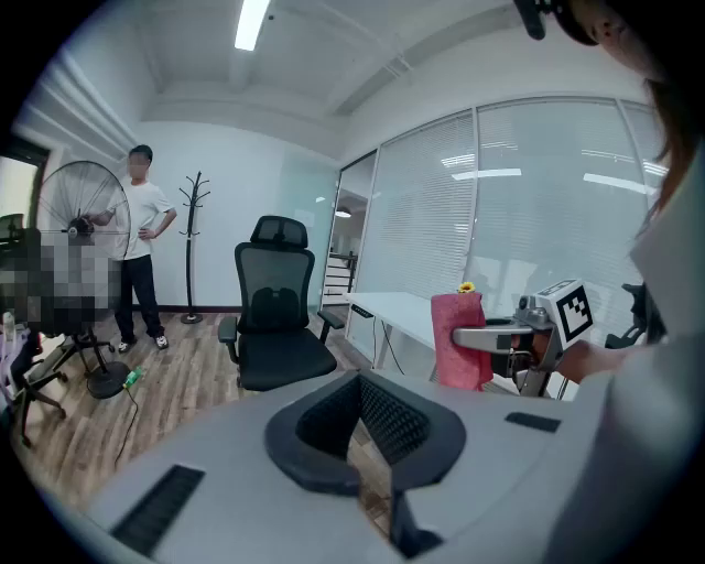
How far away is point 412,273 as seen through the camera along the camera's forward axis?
131.5cm

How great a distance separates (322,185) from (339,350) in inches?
92.01

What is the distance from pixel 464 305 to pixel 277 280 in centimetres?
107.6

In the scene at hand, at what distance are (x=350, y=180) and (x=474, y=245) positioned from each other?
2116mm

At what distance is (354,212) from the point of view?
8.727 ft

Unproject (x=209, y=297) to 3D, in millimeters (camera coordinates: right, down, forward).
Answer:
(-1950, 191, 1815)

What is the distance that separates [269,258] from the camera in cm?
101.4

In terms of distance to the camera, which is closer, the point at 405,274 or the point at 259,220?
the point at 259,220

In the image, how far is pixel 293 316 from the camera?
1.121 metres

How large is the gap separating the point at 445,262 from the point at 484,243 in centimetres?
29.2

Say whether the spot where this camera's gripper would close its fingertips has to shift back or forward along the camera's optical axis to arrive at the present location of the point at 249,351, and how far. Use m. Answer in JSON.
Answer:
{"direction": "forward", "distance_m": 0.679}

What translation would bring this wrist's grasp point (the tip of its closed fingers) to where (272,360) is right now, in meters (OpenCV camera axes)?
(-0.438, 0.352, 0.663)

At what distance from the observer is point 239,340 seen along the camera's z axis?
873 mm

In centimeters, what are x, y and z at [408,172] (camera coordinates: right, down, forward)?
(49.7, -103.8, 133.1)

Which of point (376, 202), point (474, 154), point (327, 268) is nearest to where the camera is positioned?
point (474, 154)

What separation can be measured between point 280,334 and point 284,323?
0.272 feet

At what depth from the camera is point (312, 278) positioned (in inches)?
102.03

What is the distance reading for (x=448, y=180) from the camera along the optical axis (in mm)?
1033

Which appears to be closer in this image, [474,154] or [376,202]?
[474,154]

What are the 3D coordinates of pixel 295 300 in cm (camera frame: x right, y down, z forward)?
(-41.3, 11.6, 112.5)

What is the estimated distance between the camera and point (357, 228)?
8.817 ft

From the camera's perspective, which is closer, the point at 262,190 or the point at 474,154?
the point at 474,154

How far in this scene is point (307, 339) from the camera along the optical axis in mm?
1050

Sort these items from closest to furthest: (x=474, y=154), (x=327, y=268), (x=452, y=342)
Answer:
(x=452, y=342), (x=474, y=154), (x=327, y=268)

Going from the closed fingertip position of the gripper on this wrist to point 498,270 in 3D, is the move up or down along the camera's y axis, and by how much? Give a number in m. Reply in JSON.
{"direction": "up", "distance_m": 0.132}

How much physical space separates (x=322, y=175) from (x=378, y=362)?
8.499 feet

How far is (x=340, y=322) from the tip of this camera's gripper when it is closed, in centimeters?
86.2
